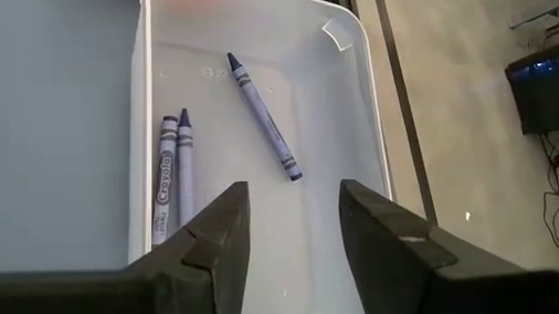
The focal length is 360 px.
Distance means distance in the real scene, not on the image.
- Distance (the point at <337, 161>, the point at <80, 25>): 0.166 meters
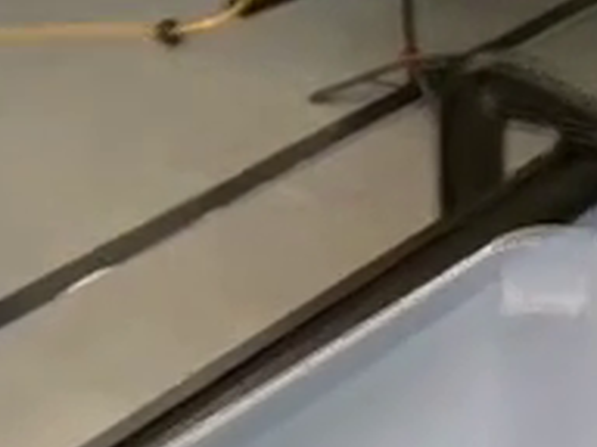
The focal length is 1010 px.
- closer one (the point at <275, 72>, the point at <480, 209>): The point at <480, 209>
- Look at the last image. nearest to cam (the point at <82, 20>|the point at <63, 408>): The point at <63, 408>
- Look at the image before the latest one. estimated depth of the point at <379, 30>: 1.755 meters
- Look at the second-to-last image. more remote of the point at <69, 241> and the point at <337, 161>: The point at <337, 161>
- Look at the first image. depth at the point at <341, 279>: 0.214 meters
